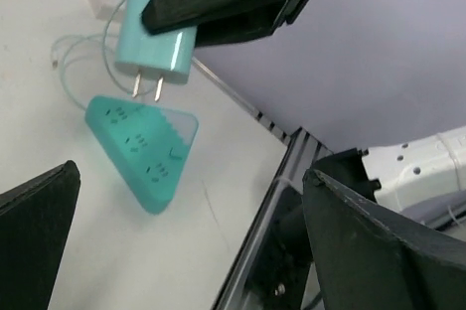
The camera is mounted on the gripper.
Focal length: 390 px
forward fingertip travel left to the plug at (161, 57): 3.2 in
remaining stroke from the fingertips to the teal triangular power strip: 7.6 in
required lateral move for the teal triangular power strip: Left
